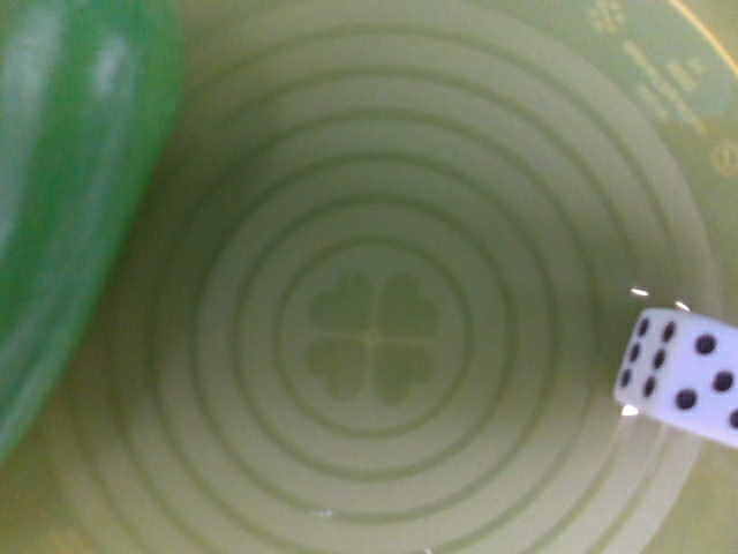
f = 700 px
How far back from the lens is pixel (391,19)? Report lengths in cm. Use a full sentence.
Pixel (391,19) lies at roughly 12 cm from the camera.
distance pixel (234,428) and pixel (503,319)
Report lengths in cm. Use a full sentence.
Pixel (234,428) and pixel (503,319) sit about 5 cm from each other.
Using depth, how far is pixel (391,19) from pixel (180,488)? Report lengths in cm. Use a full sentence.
A straight line from pixel (391,19) to pixel (180,488) would be 9 cm long.
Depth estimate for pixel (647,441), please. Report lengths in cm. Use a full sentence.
The estimated depth of pixel (647,441) from the camera is 12 cm.
